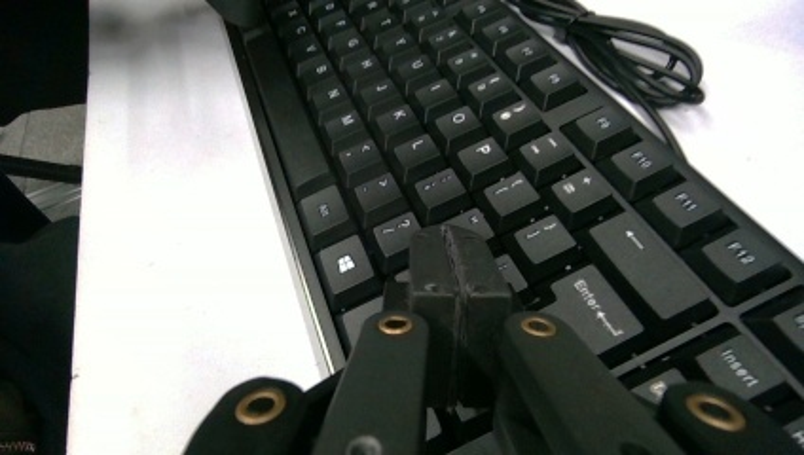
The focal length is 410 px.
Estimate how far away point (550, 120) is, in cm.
15.1
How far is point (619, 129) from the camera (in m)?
0.137
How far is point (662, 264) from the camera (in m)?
0.112
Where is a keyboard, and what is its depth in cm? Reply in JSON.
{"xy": [433, 122], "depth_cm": 15.8}
